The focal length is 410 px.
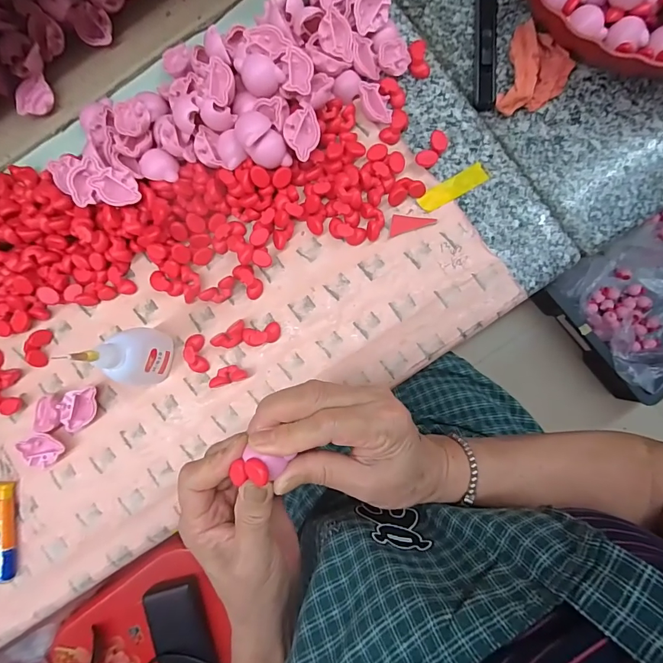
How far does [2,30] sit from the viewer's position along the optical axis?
358 millimetres

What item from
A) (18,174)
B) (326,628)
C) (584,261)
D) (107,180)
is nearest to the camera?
(326,628)

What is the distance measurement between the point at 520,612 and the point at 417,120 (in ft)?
1.155

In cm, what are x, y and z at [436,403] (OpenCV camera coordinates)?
(11.8, 8.1, 45.2)

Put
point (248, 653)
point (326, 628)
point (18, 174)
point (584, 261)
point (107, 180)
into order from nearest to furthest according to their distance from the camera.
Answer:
point (326, 628) → point (248, 653) → point (107, 180) → point (18, 174) → point (584, 261)

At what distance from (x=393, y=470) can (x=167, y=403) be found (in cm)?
20.0

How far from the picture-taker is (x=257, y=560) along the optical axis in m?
0.253

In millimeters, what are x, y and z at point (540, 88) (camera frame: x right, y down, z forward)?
(177, -205, 336)

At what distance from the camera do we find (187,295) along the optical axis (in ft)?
1.121

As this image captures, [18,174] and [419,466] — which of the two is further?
[18,174]

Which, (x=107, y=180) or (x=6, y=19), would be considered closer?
(x=107, y=180)

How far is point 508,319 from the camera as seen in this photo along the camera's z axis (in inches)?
41.16

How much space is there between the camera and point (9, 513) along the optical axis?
1.152ft

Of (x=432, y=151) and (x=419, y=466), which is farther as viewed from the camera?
(x=432, y=151)

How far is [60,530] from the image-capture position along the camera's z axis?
35.6 centimetres

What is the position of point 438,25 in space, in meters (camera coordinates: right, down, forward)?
(0.097, -0.275, 0.360)

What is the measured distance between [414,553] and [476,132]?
1.082 feet

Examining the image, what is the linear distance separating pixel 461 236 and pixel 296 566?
28.3 cm

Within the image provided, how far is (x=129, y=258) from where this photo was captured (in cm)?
35.3

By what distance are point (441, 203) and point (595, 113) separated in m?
0.155

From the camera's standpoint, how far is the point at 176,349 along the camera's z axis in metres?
0.352

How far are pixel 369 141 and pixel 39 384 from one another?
13.86 inches

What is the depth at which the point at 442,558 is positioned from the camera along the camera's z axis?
0.825ft
